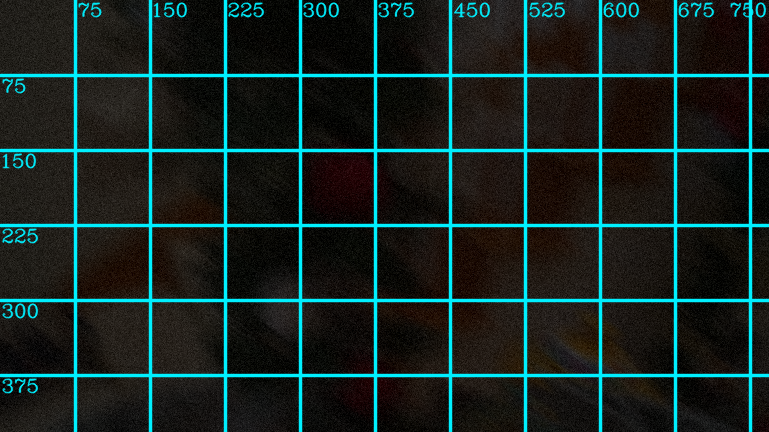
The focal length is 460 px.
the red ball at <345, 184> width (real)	0.07 m
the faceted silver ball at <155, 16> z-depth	0.41 m
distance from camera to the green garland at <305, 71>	0.42 m
